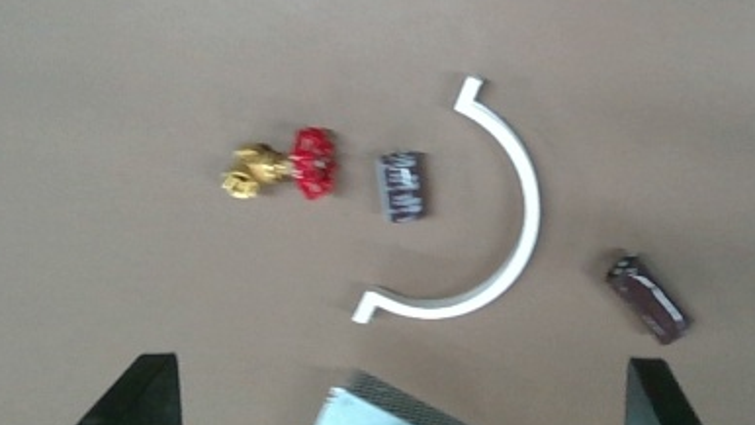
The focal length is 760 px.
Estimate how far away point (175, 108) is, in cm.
57.4
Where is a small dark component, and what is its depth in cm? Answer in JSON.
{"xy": [632, 281], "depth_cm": 53.0}
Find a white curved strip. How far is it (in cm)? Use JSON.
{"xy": [468, 104], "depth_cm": 53.1}
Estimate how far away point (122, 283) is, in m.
0.593
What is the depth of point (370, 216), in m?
0.566
